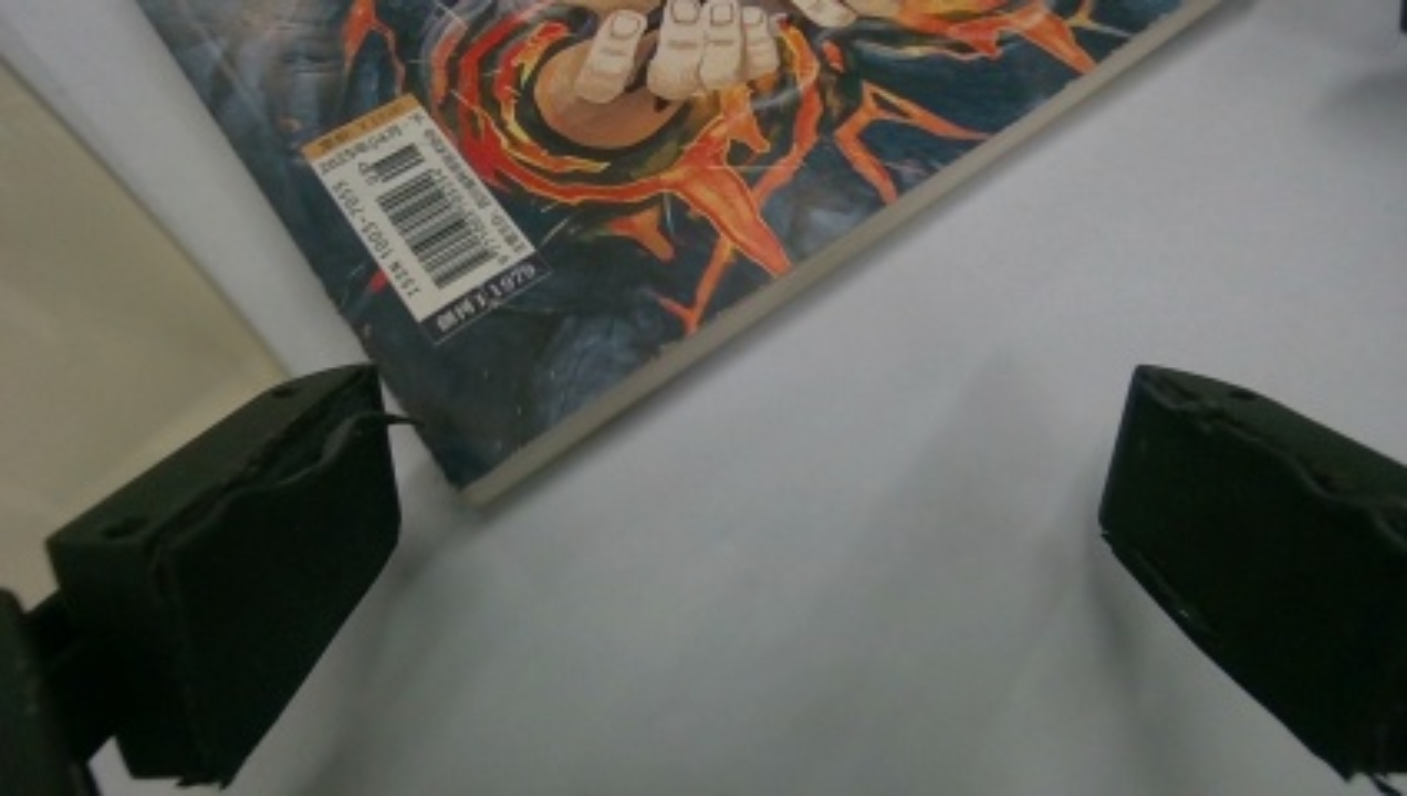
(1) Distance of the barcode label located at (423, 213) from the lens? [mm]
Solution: 117 millimetres from the camera.
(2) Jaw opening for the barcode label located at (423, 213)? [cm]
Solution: Looks like 2.2 centimetres.
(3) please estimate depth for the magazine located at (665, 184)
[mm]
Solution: Close to 120 millimetres.
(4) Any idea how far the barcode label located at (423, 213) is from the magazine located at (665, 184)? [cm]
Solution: Looks like 4.0 centimetres.
